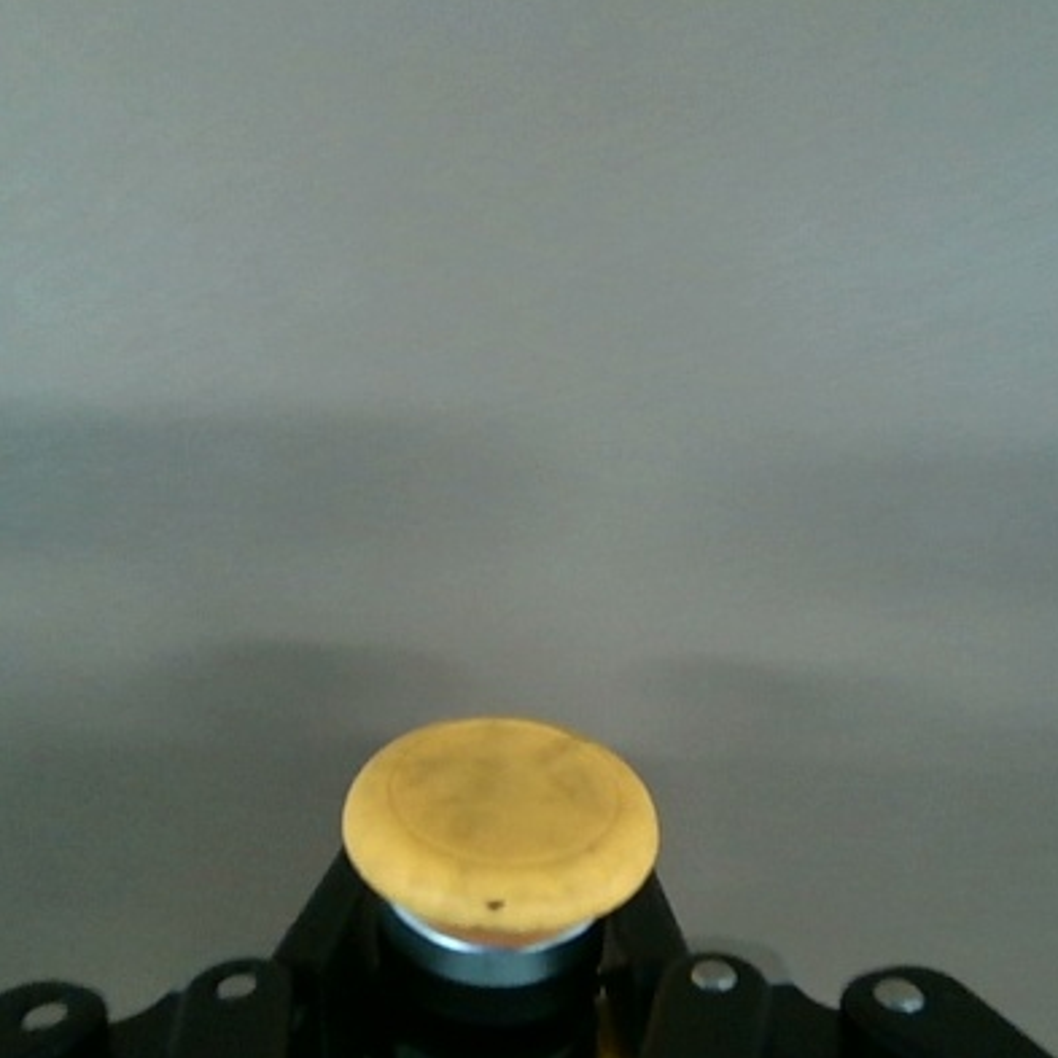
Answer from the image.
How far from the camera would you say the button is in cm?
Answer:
12 centimeters
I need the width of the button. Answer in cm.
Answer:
4 centimeters
